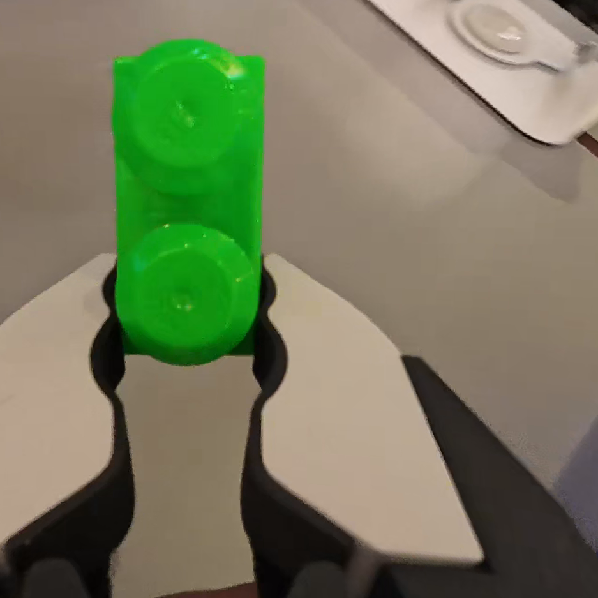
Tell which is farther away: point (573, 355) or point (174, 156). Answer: point (573, 355)
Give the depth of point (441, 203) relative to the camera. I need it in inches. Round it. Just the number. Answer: 14
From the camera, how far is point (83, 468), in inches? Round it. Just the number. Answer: 3
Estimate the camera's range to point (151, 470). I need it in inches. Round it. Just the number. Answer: 8
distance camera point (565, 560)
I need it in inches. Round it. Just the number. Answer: 3
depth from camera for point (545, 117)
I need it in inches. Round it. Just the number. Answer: 18
